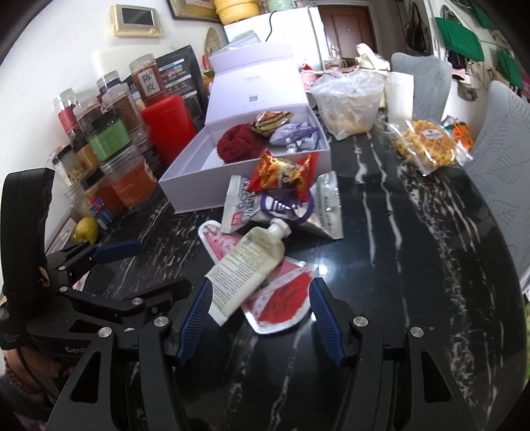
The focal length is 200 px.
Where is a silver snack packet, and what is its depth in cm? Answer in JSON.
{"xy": [319, 216], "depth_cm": 18.5}
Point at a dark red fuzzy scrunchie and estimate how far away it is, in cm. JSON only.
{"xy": [240, 144], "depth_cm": 29.3}
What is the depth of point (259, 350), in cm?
13.5
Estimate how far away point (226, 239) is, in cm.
21.4
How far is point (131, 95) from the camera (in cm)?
27.3
